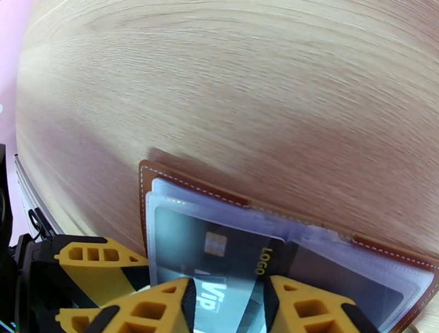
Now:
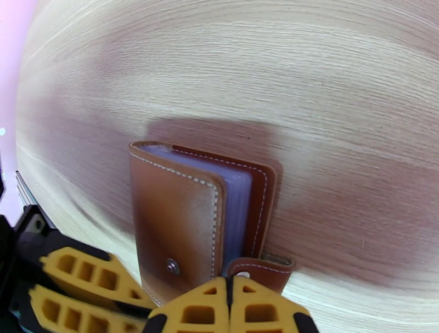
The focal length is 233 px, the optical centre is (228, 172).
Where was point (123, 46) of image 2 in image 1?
[343, 74]
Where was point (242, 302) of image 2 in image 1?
on the gripper
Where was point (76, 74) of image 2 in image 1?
[159, 66]
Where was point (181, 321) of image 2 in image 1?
on the gripper
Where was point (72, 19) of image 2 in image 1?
out of view
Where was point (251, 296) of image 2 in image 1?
on the gripper
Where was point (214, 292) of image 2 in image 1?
on the gripper
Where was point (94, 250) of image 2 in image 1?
on the gripper
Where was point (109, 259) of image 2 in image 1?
on the gripper
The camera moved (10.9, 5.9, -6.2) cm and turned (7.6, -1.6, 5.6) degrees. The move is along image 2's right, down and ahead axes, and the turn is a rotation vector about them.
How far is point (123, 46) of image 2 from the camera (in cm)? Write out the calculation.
Same point in image 1: (343, 74)
Lens distortion: too large to triangulate
Estimated depth ≈ 12.8 cm
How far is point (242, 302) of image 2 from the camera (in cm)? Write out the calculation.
Same point in image 1: it moves with the camera, so can't triangulate
Estimated depth ≈ 6.8 cm
